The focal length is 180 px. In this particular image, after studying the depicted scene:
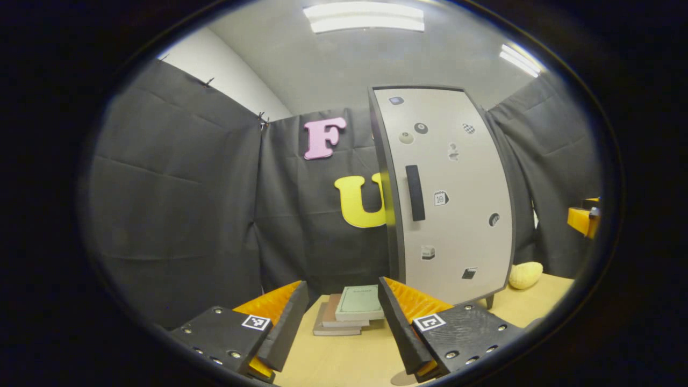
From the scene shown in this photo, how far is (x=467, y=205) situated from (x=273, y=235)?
100.9cm

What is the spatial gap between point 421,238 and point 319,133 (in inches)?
41.89

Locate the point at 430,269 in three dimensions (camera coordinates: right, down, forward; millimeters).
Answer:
(244, 233, 393)

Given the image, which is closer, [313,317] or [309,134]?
[313,317]

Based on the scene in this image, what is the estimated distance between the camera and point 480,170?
0.410 meters

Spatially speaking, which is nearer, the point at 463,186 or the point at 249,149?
the point at 463,186

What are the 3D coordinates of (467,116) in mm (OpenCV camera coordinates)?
(463, -334, 448)

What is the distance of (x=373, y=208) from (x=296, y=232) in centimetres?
48.3

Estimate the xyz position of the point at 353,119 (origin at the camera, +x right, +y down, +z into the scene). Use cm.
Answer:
(8.5, -65.6, 119.1)

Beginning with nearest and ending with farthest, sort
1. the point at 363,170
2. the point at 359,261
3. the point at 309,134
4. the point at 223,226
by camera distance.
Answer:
the point at 223,226
the point at 359,261
the point at 363,170
the point at 309,134

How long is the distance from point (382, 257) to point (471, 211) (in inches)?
24.78

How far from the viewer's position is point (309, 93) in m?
2.246

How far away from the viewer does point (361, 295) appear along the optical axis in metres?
0.627

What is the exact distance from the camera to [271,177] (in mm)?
1081

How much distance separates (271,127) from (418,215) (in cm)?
135.3

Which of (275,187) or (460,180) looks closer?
(460,180)

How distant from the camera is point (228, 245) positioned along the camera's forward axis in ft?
2.440

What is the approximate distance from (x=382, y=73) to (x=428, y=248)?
2501 mm

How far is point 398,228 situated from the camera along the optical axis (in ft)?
1.453

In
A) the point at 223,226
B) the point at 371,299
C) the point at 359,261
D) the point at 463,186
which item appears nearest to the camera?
the point at 463,186

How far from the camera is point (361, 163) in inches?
41.84

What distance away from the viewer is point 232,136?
3.058ft

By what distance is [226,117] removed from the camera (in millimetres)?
869
